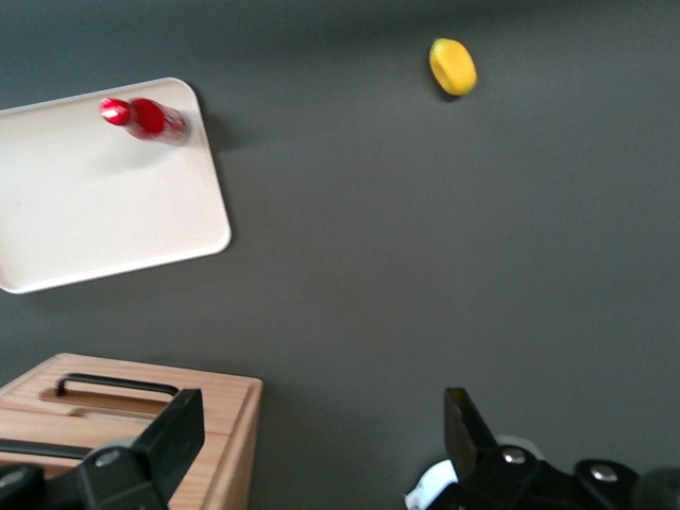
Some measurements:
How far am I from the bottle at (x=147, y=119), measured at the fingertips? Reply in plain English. About 44.1cm straight-line.
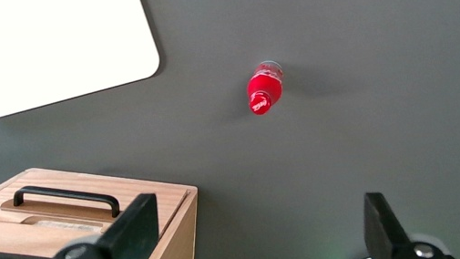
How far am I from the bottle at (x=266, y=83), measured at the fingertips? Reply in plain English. About 35.6cm straight-line.
